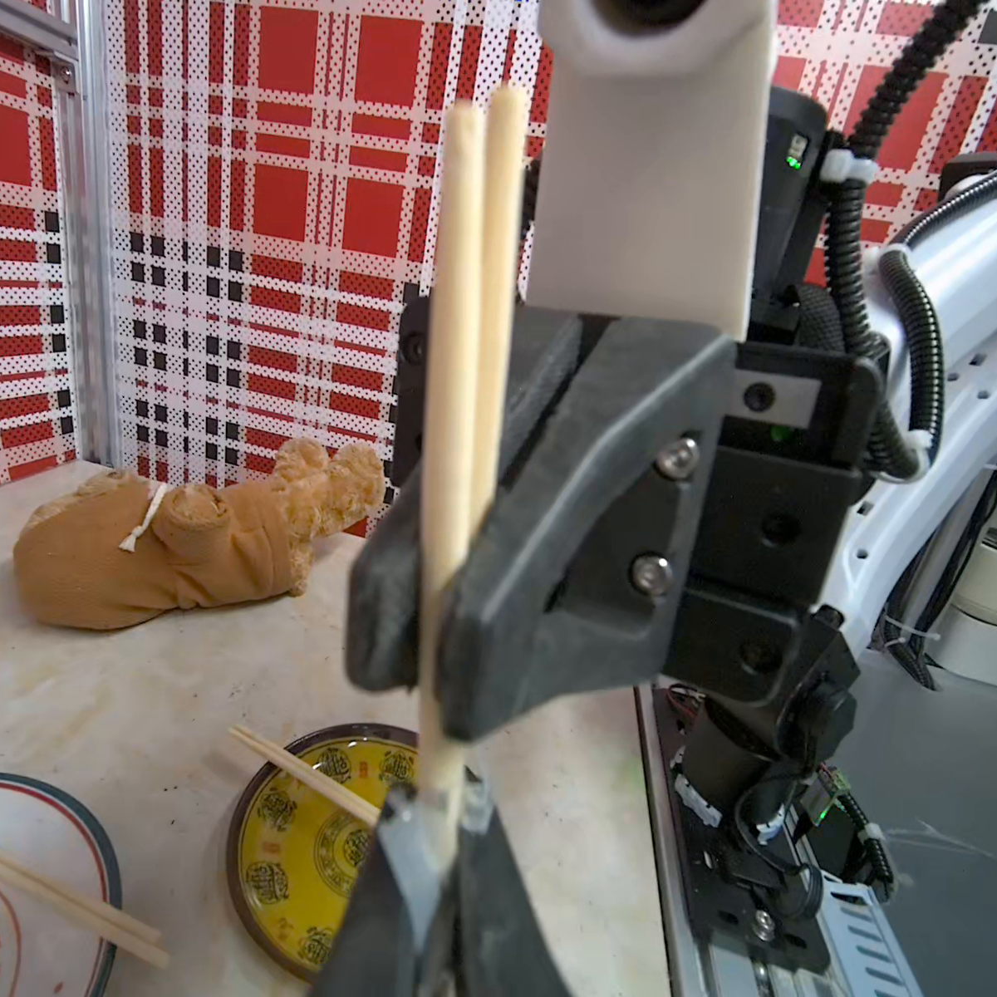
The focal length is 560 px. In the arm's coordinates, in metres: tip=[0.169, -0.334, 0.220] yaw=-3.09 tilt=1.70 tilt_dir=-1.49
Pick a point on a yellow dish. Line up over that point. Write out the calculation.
Yellow dish: pixel (300, 846)
Where the gripper would land: below the picture
Offset right in the picture ≈ -0.043 m
Offset up in the picture ≈ 0.160 m
Picture right, in the arm's axes = (cos(yaw), sin(yaw)) = (cos(-3.09), sin(-3.09)) = (-0.999, -0.052)
Picture up, in the arm's axes = (-sin(yaw), cos(yaw)) = (0.052, -0.999)
Move = offset right × picture right + offset up × picture up = -0.043 × (-0.999, -0.052) + 0.160 × (0.052, -0.999) = (0.051, -0.158) m
Target = tip + move = (0.169, -0.334) + (0.051, -0.158) = (0.220, -0.492) m
Distance to move = √(0.051² + (-0.158)²) = 0.166 m
Lined up before moving (within 0.02 m)? 0.166 ≥ 0.02, so no
